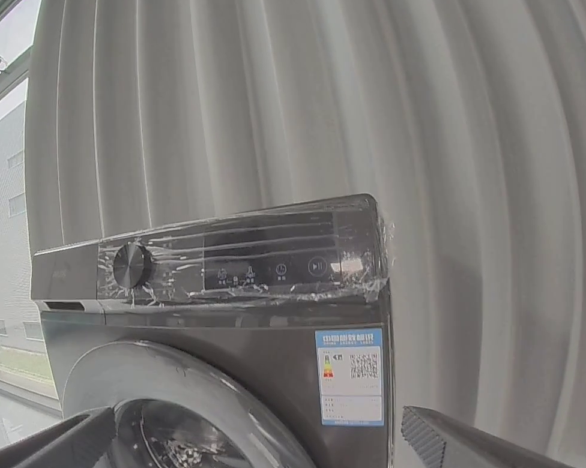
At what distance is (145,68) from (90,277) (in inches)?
29.09

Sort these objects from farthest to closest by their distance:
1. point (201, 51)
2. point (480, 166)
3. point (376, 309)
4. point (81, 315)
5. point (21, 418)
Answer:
point (21, 418) → point (201, 51) → point (480, 166) → point (81, 315) → point (376, 309)

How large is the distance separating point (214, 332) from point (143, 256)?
4.99 inches

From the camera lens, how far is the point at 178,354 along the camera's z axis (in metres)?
0.344

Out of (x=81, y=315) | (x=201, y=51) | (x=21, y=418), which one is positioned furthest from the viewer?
(x=21, y=418)

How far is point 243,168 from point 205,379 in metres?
0.605

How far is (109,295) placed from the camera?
375mm

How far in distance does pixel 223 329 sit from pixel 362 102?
23.27 inches

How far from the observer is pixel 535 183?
0.629m

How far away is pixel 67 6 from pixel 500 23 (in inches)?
59.28

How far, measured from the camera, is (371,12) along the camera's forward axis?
692 millimetres

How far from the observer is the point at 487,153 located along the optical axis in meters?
0.639

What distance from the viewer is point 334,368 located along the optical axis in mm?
301

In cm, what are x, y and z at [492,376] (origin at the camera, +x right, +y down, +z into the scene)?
(49.2, 33.5, 64.9)

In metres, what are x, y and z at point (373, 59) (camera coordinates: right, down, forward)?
(0.197, -0.412, 0.685)

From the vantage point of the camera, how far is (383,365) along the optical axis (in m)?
0.288

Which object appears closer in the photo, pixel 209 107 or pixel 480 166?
pixel 480 166

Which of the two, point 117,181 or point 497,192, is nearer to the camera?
point 497,192

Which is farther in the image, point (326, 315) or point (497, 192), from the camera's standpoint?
point (497, 192)

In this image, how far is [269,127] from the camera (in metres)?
0.807

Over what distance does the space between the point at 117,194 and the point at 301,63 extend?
2.164 ft

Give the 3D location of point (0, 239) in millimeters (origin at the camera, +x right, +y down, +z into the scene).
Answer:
(-1768, 5, 1418)

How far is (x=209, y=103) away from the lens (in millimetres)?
812
